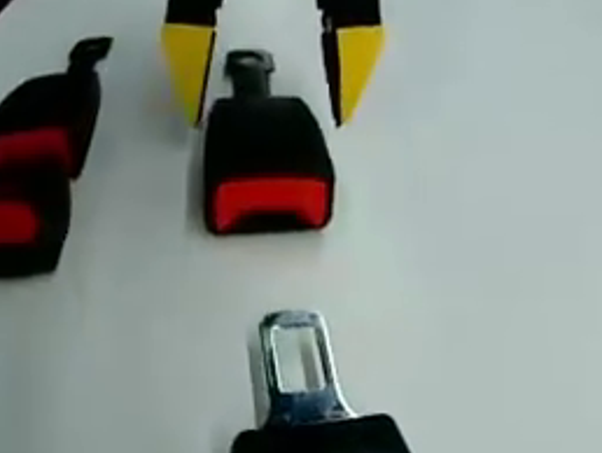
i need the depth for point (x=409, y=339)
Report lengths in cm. about 17.4 centimetres
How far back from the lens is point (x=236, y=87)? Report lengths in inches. about 10.7 inches
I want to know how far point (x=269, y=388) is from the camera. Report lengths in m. about 0.149 metres
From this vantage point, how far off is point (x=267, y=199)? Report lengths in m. about 0.188 metres
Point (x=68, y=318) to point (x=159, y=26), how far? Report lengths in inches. about 10.0 inches
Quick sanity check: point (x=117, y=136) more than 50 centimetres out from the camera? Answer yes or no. no
